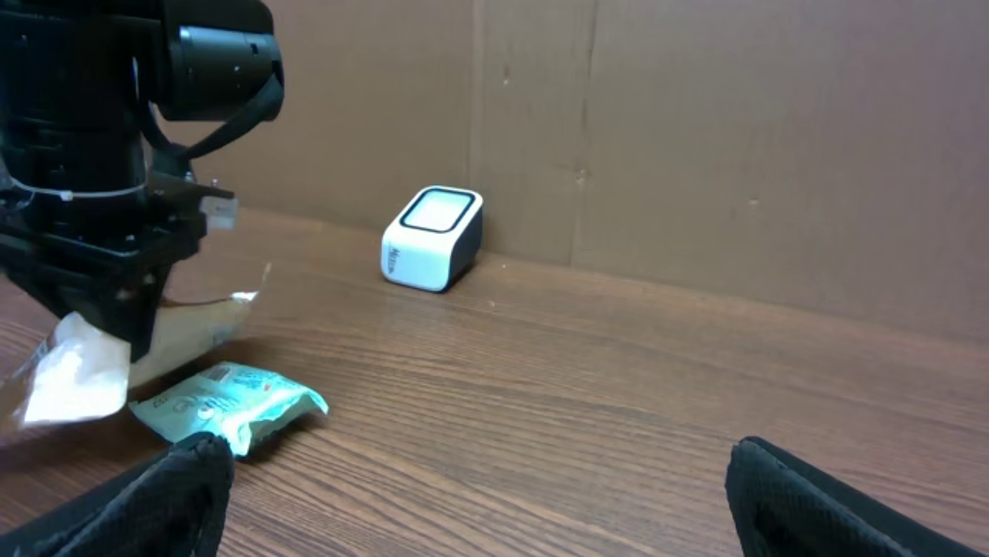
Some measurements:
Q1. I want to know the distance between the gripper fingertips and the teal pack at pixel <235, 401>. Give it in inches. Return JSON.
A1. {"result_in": 12.2}

